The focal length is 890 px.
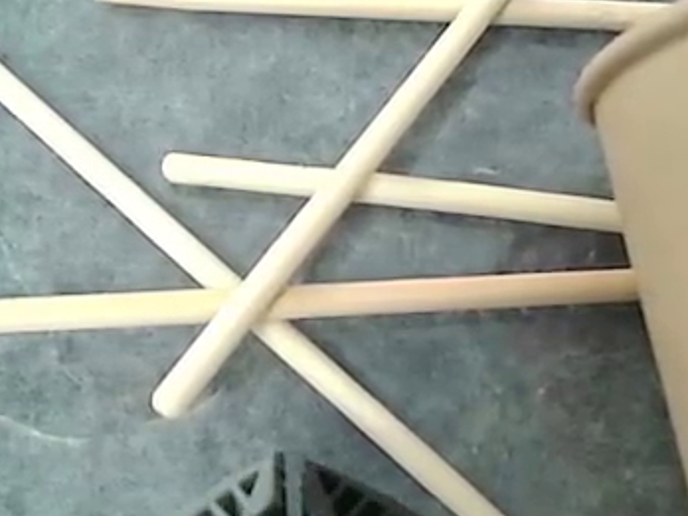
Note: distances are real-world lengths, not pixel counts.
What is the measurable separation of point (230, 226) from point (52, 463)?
52 millimetres

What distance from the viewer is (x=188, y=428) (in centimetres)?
15.4

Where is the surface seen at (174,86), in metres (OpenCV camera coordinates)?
(-0.033, -0.033, 0.177)

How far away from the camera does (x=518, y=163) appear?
0.558 feet

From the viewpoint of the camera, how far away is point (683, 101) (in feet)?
0.335

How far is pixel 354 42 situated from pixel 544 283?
6.1cm

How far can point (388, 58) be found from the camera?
17.8 cm

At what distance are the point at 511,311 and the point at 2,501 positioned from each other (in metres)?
0.094

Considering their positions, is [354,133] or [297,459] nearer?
[297,459]

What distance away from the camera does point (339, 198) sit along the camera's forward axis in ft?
0.535

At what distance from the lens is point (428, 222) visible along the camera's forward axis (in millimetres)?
166

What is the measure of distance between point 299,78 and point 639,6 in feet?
0.218

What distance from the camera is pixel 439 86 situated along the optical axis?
175 millimetres

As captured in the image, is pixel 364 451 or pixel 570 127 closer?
pixel 364 451

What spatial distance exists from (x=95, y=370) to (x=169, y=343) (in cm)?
1.4

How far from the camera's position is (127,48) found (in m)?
0.180

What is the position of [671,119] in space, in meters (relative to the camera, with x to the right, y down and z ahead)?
(0.038, -0.016, 0.104)

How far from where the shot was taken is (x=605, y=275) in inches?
6.25

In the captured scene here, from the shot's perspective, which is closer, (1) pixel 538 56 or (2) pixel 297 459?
(2) pixel 297 459

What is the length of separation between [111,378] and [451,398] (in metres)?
0.060

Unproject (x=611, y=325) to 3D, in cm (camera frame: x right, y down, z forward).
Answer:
(4.8, 1.2, 15.8)
